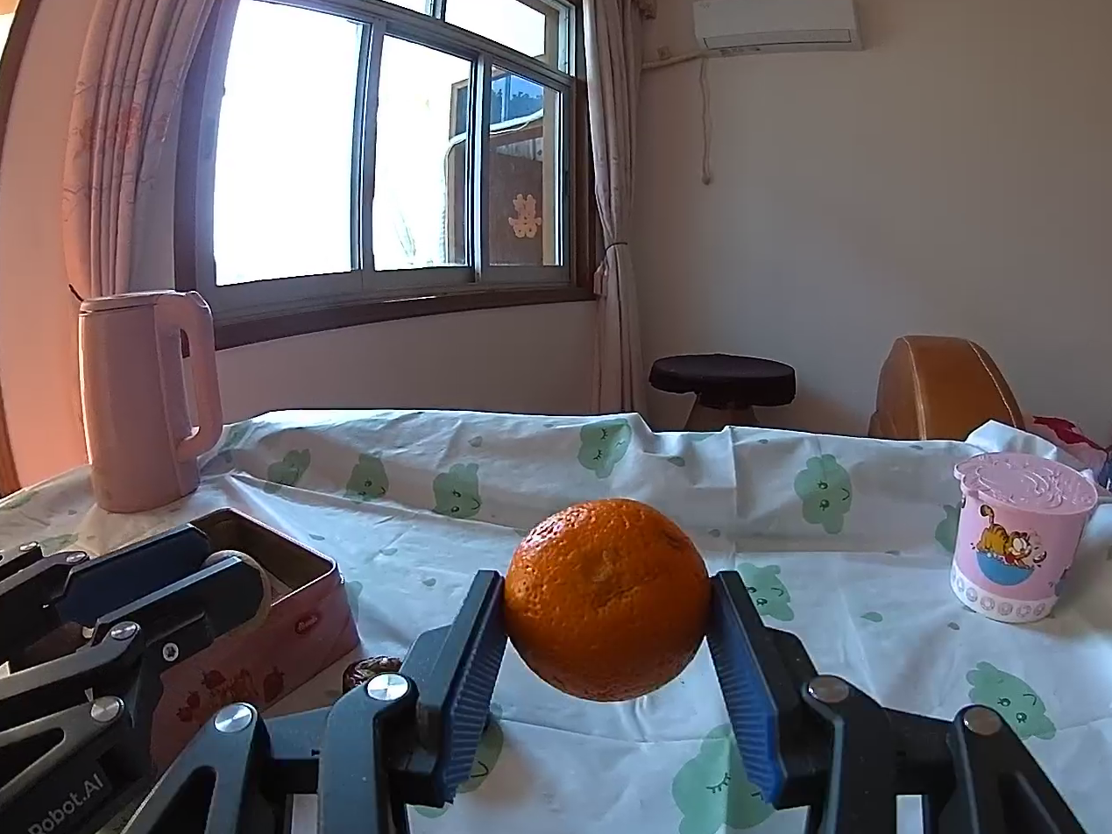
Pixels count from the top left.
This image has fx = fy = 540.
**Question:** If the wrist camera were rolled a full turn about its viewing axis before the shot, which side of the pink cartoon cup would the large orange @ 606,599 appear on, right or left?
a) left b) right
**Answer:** a) left

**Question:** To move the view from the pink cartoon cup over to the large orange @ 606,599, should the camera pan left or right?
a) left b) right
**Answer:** a) left

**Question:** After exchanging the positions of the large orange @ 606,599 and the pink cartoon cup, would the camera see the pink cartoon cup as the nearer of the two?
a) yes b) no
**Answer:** a) yes

